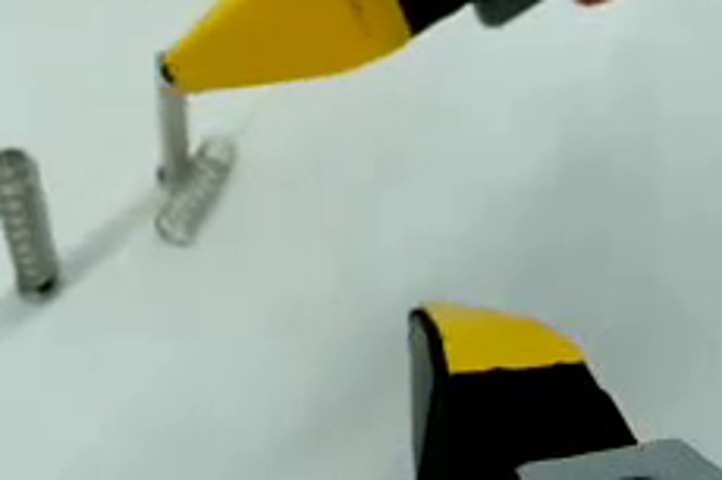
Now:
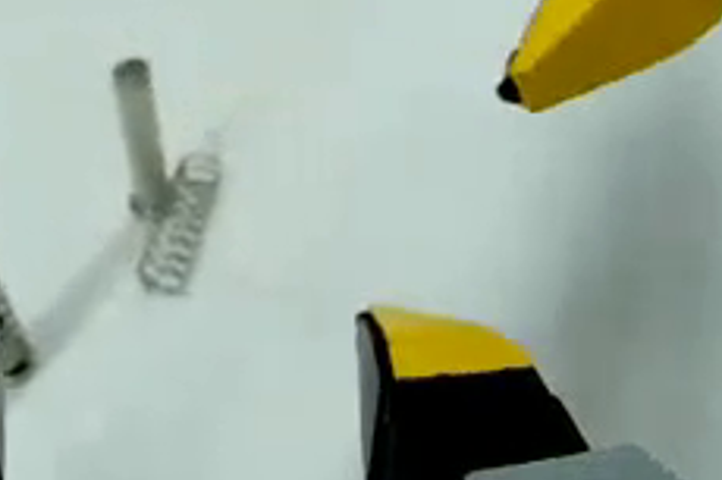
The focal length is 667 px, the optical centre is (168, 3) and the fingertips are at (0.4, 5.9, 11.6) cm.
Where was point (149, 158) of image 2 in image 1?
[175, 138]
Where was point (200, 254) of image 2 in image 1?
[209, 217]
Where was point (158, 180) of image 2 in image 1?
[181, 156]
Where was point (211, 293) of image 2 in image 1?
[215, 247]
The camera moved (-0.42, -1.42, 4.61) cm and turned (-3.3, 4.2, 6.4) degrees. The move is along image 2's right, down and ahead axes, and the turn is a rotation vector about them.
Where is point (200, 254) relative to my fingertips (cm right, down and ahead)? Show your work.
Same point in image 1: (209, 217)
Lens distortion: small
With the camera's turn undone = (209, 217) rotated by (3.3, -4.2, -6.4) degrees = (181, 172)
Shift in y = 172 - 254 = -82 px
Pixels from centre = 172 - 3 = 169 px
Depth = (focal length · move down - pixels from centre · move ahead) / shift = (667 · (-1.42) - 169 · 4.61) / (-82) = (-947.14 - 779.09) / (-82) = -1726.23 / (-82) = 21.1 cm
Right of the camera ≈ 1.1 cm
Down from the camera ≈ 8.4 cm
Offset = (right, down, depth) - fingertips = (1.1, 8.4, 21.1) - (0.4, 5.9, 11.6) = (0.7, 2.5, 9.5) cm
Between the fingers? no
